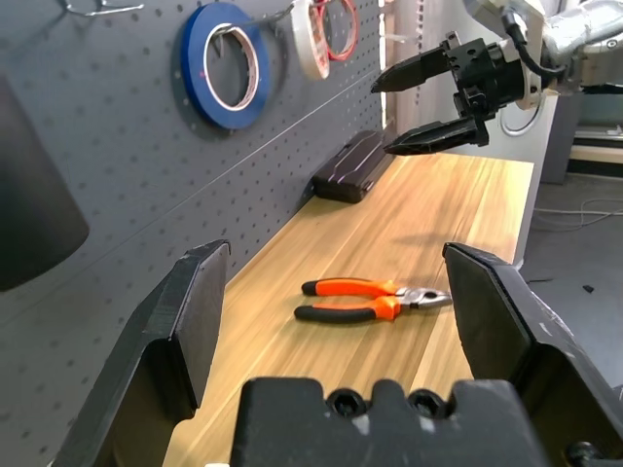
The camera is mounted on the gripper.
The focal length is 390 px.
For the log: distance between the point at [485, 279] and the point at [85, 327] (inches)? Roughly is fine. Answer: 12
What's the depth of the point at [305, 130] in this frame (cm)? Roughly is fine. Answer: 55
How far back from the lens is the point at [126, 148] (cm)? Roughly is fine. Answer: 31
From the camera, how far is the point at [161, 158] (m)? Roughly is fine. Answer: 0.34
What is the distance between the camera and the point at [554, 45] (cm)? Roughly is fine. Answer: 33
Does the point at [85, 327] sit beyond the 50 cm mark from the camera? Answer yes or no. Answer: No.
